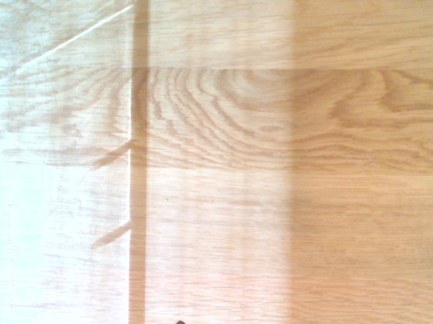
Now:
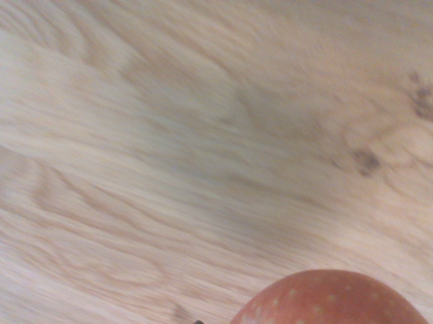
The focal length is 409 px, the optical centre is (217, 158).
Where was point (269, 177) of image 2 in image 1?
out of view
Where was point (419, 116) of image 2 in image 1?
out of view
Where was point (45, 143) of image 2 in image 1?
[386, 55]
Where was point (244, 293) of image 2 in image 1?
out of view
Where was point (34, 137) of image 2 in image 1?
[373, 54]
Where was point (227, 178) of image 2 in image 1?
out of view
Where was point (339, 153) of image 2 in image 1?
out of view
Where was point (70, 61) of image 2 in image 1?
out of view
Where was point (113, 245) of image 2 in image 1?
out of view
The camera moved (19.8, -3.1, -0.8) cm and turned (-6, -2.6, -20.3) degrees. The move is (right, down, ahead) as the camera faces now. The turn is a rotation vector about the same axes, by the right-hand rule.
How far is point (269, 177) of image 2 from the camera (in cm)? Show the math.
In image 1: out of view, so can't triangulate
Depth by eye ≈ 19.7 cm
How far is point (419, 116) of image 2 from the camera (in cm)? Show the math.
In image 1: out of view, so can't triangulate
Depth by eye ≈ 18.3 cm
